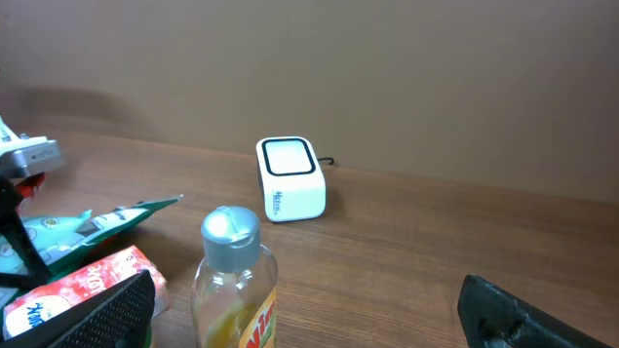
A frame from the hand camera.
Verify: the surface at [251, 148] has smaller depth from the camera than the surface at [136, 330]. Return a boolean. False
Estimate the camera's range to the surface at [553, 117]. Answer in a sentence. The z-distance from the camera to the surface at [553, 117] is 51.7 cm.
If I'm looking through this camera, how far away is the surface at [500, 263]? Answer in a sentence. The range from the camera to the surface at [500, 263] is 39.6 cm.
